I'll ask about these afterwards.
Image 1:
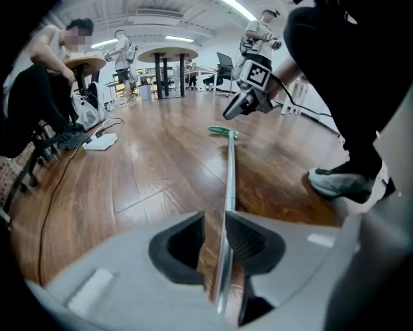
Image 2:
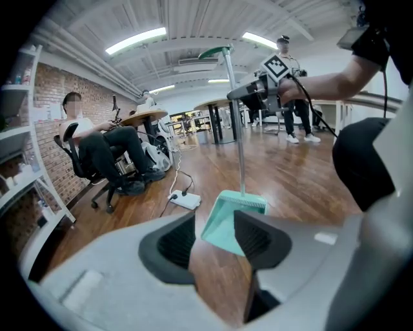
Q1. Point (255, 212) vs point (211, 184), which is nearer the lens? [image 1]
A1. Point (255, 212)

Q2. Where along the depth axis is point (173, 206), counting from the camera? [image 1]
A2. 195 millimeters

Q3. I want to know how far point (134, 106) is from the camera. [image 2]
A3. 3274 millimeters

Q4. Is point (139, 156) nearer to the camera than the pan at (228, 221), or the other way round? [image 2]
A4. The pan at (228, 221)

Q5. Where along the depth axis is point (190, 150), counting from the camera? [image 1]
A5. 343 millimeters

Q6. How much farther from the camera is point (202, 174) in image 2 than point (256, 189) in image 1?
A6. 525 millimeters

